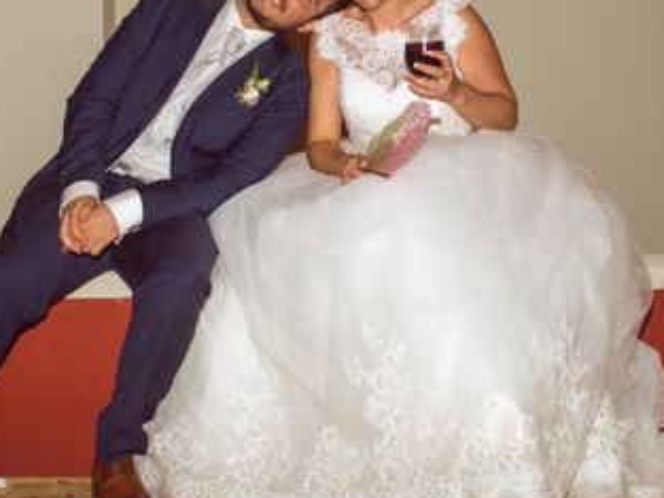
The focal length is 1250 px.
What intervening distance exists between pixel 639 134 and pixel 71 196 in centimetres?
266

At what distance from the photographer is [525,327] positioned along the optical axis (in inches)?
115

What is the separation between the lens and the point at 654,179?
5155 millimetres

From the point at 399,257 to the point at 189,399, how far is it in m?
0.70

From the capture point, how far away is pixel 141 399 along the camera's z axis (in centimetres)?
325

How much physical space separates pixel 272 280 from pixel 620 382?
2.97 ft

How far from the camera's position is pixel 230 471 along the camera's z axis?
3172 millimetres

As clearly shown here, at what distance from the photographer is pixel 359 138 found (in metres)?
3.67

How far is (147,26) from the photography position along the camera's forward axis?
3648 mm

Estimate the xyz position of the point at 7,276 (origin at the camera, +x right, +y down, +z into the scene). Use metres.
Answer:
(-0.85, 0.07, 3.28)

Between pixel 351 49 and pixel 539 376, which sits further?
pixel 351 49

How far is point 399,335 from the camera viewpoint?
9.66 ft

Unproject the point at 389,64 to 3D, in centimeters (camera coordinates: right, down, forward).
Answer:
(17, -53, 360)

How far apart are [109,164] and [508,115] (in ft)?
3.80

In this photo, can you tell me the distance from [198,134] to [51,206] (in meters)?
0.47

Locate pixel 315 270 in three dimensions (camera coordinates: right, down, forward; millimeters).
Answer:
(-42, 52, 3091)

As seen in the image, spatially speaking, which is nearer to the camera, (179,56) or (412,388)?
(412,388)

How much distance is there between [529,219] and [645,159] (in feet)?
7.24

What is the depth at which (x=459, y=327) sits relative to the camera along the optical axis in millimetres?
2913

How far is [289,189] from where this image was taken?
11.1 feet

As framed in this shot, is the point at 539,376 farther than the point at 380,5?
No
